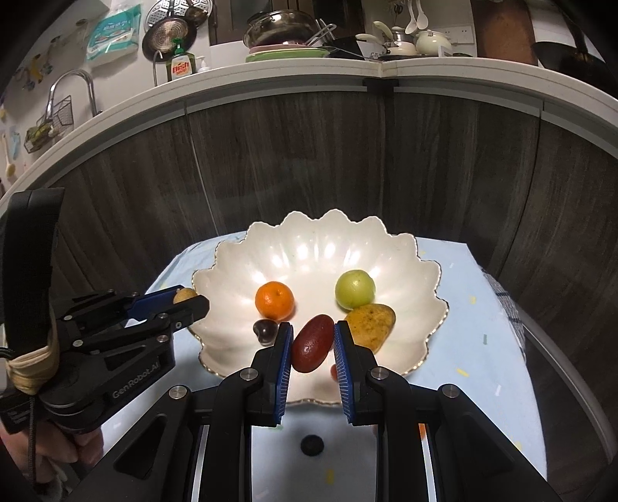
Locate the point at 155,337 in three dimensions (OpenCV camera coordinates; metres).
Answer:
(-0.086, 0.039, 0.106)

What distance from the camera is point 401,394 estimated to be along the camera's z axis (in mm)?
66

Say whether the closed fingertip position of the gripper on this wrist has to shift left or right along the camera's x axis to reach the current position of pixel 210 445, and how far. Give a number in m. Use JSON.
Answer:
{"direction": "left", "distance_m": 0.028}

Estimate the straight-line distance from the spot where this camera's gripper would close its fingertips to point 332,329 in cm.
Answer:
1.4

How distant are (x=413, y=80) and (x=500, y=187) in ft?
0.910

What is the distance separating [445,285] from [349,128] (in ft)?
1.307

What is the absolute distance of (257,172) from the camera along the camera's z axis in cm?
46.5

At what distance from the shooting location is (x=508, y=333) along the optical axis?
214 mm

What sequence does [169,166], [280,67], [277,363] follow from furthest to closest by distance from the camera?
[169,166] → [280,67] → [277,363]

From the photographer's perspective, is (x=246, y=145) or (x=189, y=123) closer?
(x=189, y=123)

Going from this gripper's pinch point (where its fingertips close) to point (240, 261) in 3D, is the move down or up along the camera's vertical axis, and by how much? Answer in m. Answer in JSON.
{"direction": "up", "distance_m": 0.042}

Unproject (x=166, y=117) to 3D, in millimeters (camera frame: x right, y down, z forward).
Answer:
(-275, -279, 322)

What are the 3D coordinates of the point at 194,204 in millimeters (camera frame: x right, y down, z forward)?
(-250, -129, 447)

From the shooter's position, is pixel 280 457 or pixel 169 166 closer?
pixel 280 457

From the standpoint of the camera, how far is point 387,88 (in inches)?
16.66

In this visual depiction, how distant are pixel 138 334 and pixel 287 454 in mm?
163

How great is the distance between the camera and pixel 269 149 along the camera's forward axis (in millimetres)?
444

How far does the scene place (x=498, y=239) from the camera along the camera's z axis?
31.7 cm

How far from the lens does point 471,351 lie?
21.7cm

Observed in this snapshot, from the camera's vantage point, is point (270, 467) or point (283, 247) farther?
point (283, 247)

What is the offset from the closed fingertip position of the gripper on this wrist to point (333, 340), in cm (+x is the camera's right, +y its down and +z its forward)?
(1.0, 0.2, -1.1)

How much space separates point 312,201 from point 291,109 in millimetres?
225

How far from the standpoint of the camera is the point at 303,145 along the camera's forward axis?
464 millimetres

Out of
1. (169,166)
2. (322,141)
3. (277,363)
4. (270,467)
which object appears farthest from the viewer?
(322,141)

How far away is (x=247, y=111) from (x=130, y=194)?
0.963 feet

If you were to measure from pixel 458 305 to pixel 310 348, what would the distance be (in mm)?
254

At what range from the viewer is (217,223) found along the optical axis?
0.494 m
